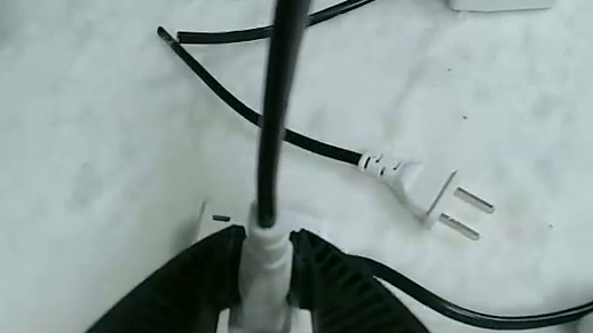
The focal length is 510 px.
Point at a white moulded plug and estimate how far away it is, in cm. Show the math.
Pixel: (260, 298)
Endpoints: (238, 272), (290, 282)
Size in the image = sqrt((290 - 238)^2 + (282 - 272)^2) = 53 px
Physical size ≈ 1.3 cm
Depth = focal length * physical size / size in the image = 510 * 1.3 / 53 = 12.5 cm
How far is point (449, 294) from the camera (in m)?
0.19
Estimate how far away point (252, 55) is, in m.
0.25
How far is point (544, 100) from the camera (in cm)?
21.8
